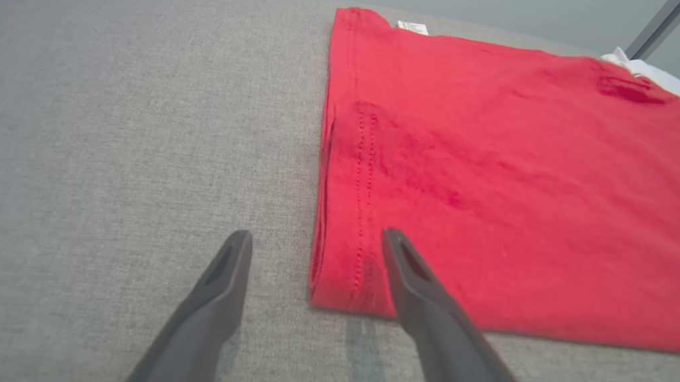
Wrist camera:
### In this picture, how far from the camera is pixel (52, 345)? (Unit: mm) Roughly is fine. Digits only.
98

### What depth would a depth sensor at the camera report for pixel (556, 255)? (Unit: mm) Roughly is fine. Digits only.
148

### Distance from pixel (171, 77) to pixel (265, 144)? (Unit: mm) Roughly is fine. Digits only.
77

